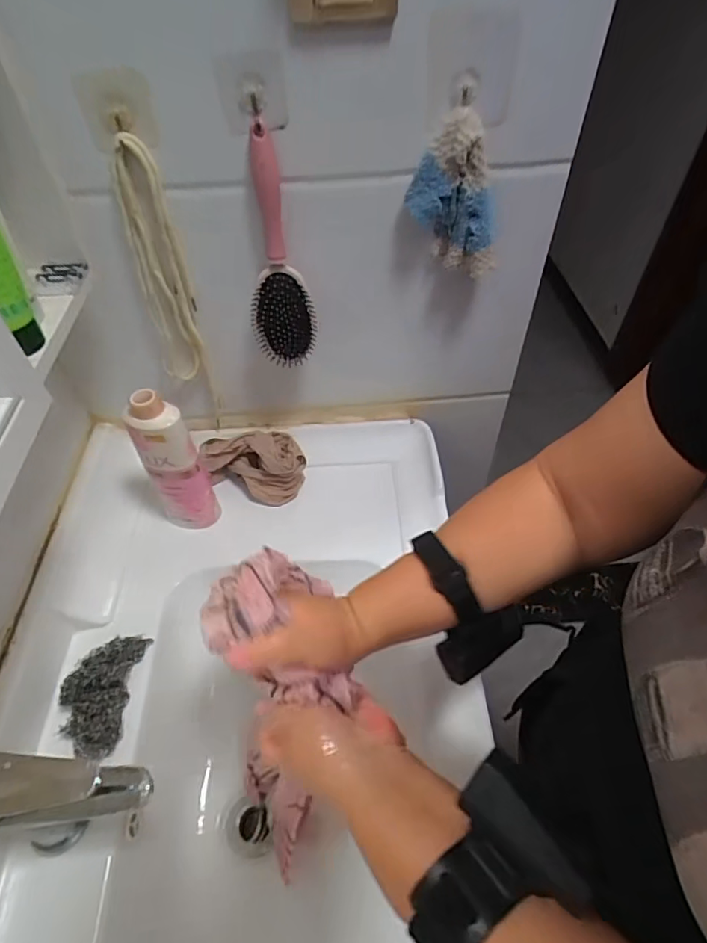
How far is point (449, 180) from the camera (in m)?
0.495
